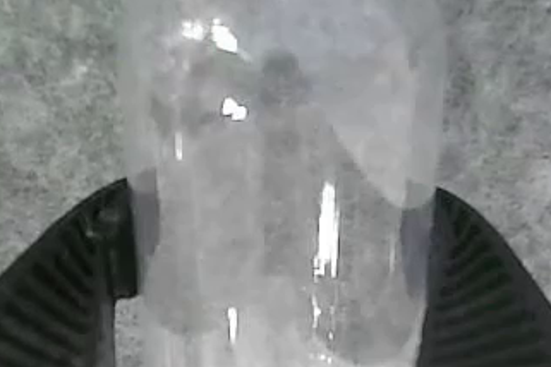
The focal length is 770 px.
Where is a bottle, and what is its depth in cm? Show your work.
Location: (282, 50)
Opposite edges: (126, 139), (438, 139)
Size in the image = 438 - 126 = 312 px
Real size ≈ 5.4 cm
Distance = focal length * real size / size in the image = 770 * 5.4 / 312 = 13.3 cm
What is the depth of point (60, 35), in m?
0.130
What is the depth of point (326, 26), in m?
0.122
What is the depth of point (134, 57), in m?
0.126
